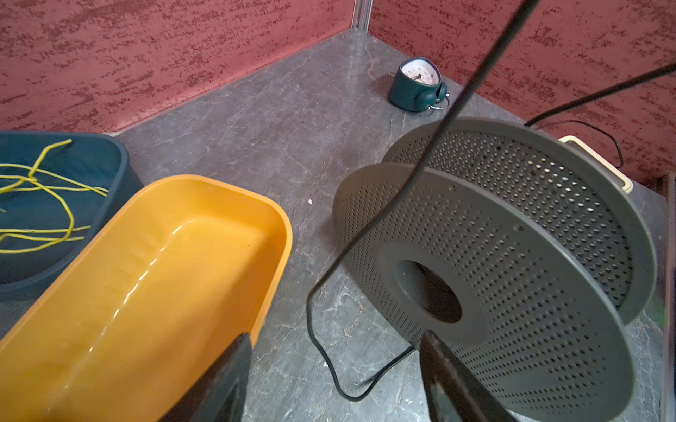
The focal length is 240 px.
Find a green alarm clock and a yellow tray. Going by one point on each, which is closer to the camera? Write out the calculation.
Green alarm clock: pixel (419, 90), depth ≈ 42.0 cm
Yellow tray: pixel (170, 285), depth ≈ 25.2 cm
Compare the depths: 25.2 < 42.0
Closer to the camera: yellow tray
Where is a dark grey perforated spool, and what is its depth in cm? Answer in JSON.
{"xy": [510, 159], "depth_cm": 14.7}
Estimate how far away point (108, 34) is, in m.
0.31
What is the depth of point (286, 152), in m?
0.37
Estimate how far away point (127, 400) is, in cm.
20.3
